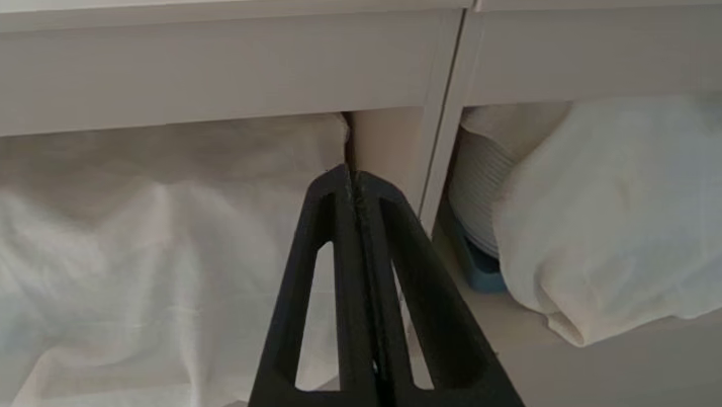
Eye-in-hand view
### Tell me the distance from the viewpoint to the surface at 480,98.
56.4 centimeters

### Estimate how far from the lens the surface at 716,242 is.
87.8 centimeters

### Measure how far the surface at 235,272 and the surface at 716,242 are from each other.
60.6 centimeters

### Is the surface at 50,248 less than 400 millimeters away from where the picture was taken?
no

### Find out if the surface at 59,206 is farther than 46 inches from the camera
no

